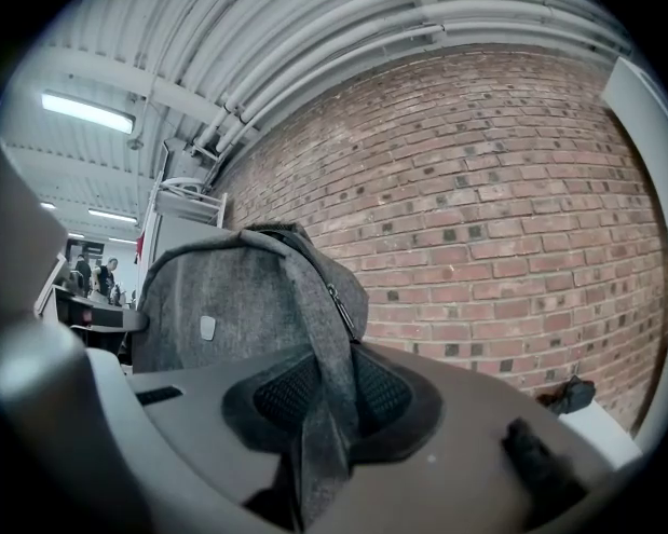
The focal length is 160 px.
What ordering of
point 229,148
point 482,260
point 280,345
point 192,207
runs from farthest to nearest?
1. point 229,148
2. point 192,207
3. point 482,260
4. point 280,345

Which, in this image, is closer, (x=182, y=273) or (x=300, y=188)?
(x=182, y=273)

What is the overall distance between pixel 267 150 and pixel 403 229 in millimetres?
1277

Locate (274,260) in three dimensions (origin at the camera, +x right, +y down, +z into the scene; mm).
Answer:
(-48, -5, 128)

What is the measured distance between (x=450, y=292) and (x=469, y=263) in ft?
0.347

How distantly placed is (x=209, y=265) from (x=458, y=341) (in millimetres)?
606

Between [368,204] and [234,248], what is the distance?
22.00 inches

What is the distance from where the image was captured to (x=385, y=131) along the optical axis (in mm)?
570

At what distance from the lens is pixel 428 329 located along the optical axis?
45.1 centimetres

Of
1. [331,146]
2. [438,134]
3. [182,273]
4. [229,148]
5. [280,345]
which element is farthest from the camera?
[229,148]

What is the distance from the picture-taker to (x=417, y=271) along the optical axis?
0.487 m

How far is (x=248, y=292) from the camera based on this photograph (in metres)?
0.130

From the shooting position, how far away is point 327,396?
0.087m

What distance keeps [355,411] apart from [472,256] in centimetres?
52.3

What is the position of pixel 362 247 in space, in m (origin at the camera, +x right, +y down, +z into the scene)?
(0.105, -0.072, 0.598)

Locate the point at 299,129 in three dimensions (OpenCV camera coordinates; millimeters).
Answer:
(-238, -936, 902)

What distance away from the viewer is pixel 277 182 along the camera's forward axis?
3.089 ft

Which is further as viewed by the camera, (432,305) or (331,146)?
(331,146)

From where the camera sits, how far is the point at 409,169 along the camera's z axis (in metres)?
0.516

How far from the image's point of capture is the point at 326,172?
0.727m

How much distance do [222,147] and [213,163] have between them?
1.513 feet

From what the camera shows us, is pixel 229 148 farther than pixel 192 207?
Yes

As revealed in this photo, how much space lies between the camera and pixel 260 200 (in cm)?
103.3
